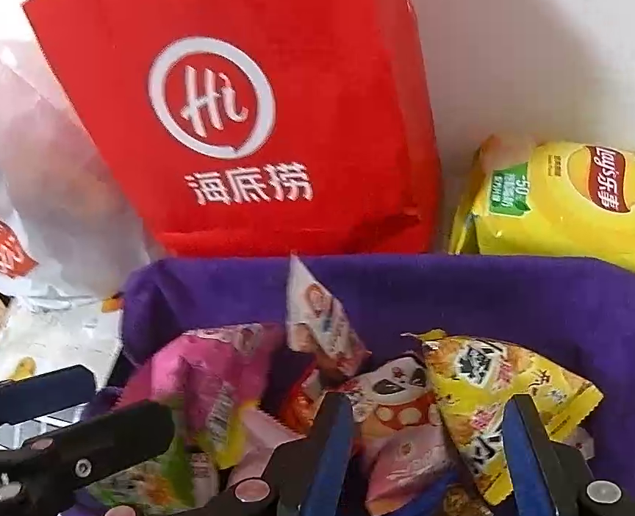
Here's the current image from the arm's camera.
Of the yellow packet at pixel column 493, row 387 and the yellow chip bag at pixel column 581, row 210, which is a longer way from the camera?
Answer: yellow chip bag
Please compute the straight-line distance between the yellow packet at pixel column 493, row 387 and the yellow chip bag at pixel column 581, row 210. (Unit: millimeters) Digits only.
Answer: 162
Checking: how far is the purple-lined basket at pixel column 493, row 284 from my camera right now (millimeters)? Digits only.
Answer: 260
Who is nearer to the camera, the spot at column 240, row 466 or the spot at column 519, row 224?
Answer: spot at column 240, row 466
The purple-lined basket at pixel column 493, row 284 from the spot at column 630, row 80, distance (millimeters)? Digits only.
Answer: 201
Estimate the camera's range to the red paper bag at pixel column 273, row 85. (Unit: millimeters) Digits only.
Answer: 234
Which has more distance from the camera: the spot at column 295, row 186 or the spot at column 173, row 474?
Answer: spot at column 295, row 186
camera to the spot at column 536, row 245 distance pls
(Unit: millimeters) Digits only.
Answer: 264
